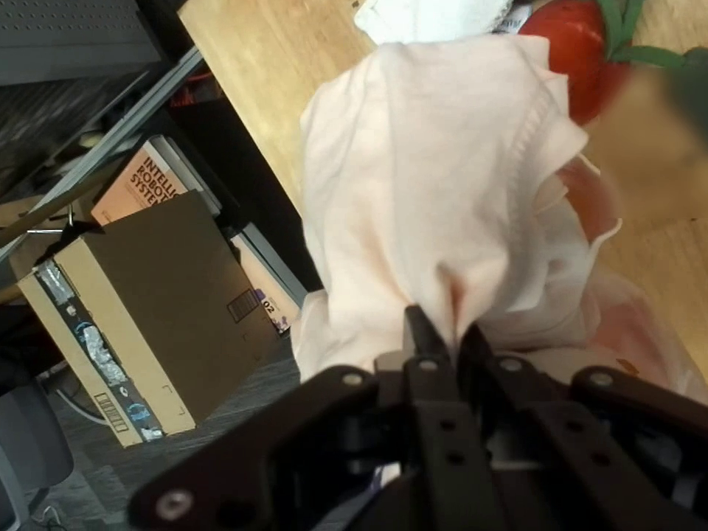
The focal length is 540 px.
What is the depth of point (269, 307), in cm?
102.6
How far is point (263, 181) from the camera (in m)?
1.109
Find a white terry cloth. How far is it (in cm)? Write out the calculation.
Pixel: (442, 137)
Endpoints: (426, 44), (462, 334)
Size in the image = sqrt((462 - 426)^2 + (334 - 44)^2) = 292 px
True size ≈ 9.1 cm
Distance = focal length * true size / size in the image = 540 * 9.1 / 292 = 16.8 cm
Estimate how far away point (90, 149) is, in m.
1.633
